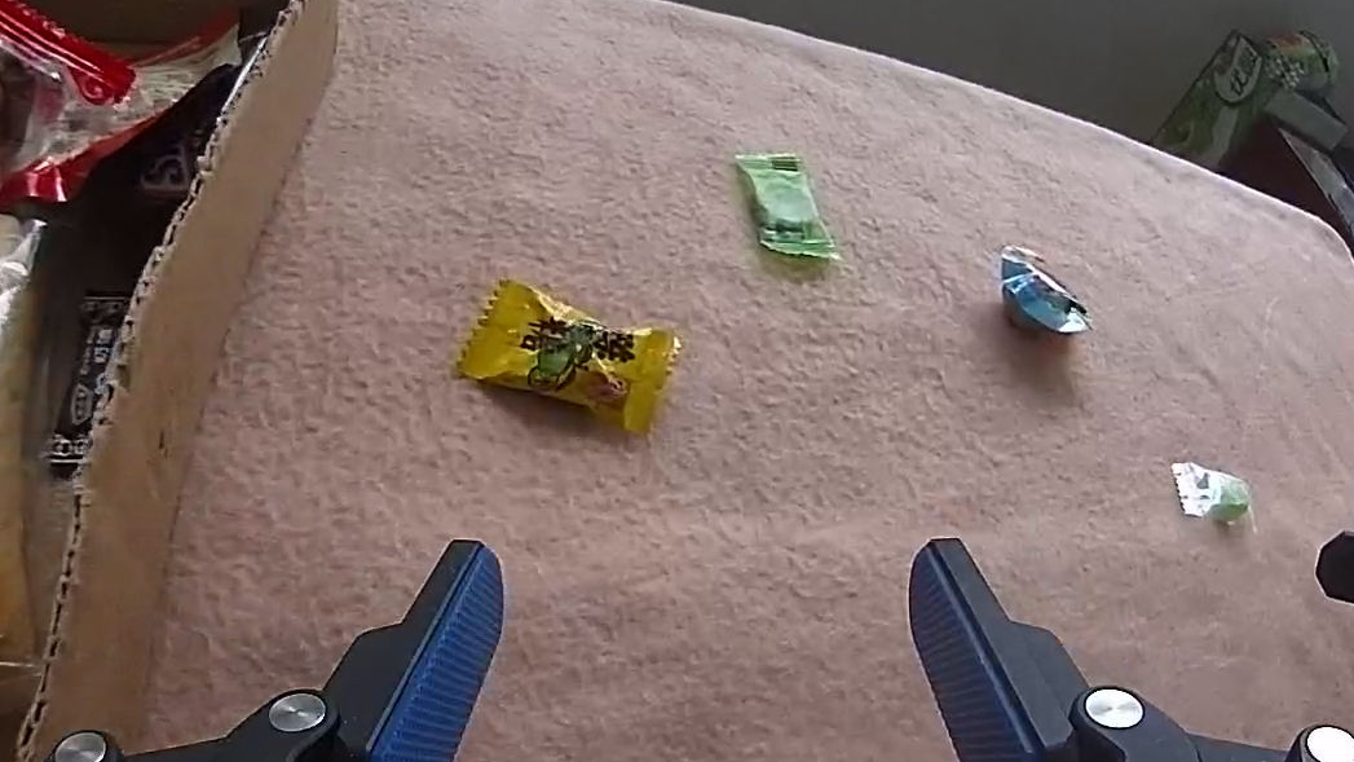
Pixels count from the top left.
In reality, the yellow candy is 23 millimeters wide.
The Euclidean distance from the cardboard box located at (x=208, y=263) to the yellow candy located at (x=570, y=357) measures 85 millimeters.
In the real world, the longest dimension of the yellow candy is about 48 millimeters.
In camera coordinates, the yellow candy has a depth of 184 millimeters.
